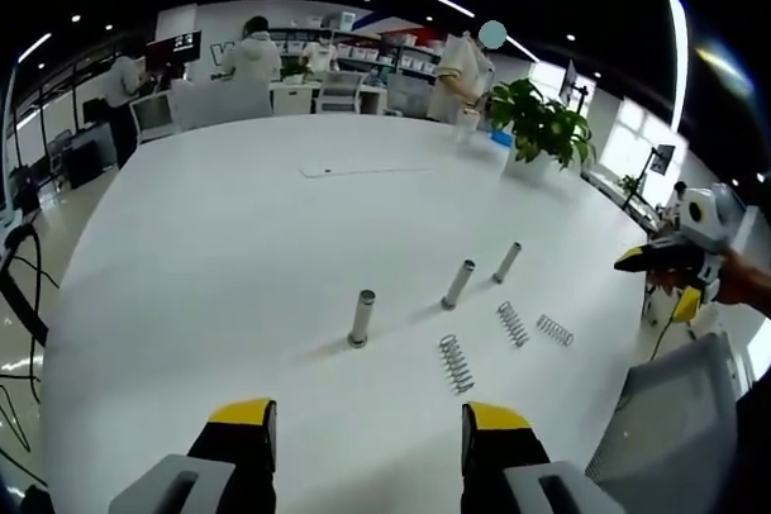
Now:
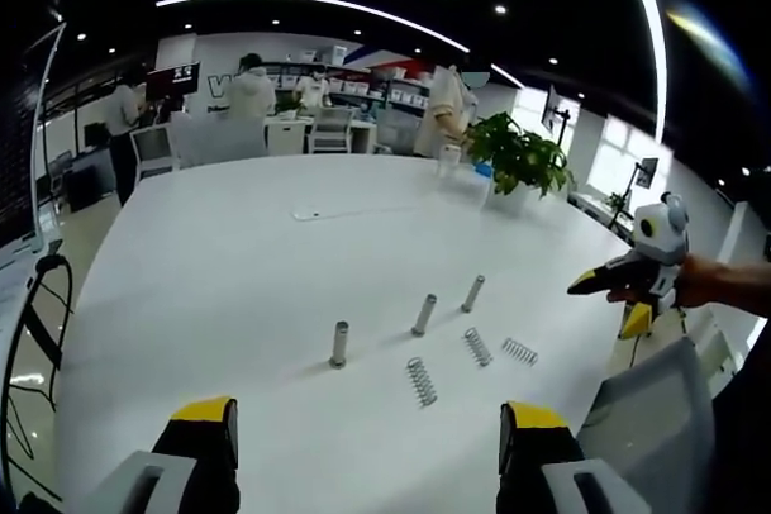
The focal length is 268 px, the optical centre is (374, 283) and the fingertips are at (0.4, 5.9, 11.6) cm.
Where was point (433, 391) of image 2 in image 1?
[469, 376]
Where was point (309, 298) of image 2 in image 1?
[323, 262]
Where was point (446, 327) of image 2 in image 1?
[477, 299]
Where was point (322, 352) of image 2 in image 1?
[339, 328]
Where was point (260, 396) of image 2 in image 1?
[277, 382]
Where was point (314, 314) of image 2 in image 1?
[329, 282]
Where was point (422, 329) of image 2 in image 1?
[453, 301]
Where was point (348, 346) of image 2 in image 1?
[372, 320]
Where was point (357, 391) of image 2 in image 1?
[384, 374]
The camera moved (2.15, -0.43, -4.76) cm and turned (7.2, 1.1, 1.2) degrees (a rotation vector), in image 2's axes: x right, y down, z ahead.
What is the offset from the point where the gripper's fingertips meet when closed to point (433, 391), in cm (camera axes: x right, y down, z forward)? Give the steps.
Same point in image 1: (469, 376)
Lens distortion: too large to triangulate
Depth: about 25.9 cm
Right of the camera: about 6.1 cm
Down from the camera: about 11.2 cm
From the fingertips = (right, down, depth) - fingertips = (6.1, 11.2, 25.9) - (0.4, 5.9, 11.6) = (5.7, 5.3, 14.3) cm
Between the fingers? no
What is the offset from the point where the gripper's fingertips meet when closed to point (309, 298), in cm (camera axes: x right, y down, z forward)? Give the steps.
Same point in image 1: (323, 262)
Lens distortion: small
With the camera's turn undone = (323, 262) rotated by (-7.2, -1.1, -1.2) degrees = (318, 297)
Disparity in x = 318 - 309 = 9 px, too small to triangulate
Depth: about 34.2 cm
Right of the camera: about -8.5 cm
Down from the camera: about 1.9 cm
From the fingertips = (right, down, depth) - fingertips = (-8.5, 1.9, 34.2) - (0.4, 5.9, 11.6) = (-8.9, -4.0, 22.6) cm
Between the fingers? no
